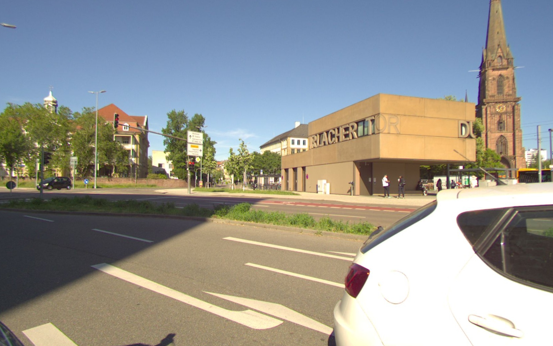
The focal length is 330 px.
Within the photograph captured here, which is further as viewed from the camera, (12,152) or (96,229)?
(12,152)

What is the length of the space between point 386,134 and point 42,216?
70.4 ft

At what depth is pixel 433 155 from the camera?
25.9 meters

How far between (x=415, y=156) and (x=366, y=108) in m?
5.10

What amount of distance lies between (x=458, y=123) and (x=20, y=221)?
2863 centimetres

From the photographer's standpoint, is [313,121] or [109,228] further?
[313,121]

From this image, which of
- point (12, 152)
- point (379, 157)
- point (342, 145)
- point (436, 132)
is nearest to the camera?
point (379, 157)

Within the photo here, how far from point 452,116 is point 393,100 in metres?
5.63

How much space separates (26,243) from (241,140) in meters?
29.4

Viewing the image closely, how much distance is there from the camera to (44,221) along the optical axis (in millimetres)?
11208

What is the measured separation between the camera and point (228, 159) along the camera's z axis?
43631mm

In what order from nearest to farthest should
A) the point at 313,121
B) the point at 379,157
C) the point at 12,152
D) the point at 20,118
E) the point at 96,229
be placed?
the point at 96,229 < the point at 379,157 < the point at 313,121 < the point at 12,152 < the point at 20,118

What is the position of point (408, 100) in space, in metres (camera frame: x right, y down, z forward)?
(9.94, -5.32, 25.24)

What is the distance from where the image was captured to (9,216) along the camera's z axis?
12696 mm

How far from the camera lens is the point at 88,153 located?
7623 cm

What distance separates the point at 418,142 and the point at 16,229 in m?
24.7

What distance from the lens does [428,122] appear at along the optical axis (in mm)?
25873

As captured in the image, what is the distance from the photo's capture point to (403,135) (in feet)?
82.2

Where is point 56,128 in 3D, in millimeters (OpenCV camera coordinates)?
(-50727, -10036, 74680)

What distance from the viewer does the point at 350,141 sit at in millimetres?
28228

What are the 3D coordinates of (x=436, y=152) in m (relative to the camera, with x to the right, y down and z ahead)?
(12.43, -1.55, 26.02)

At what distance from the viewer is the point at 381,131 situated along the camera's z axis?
964 inches

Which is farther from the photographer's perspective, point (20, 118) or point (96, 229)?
point (20, 118)
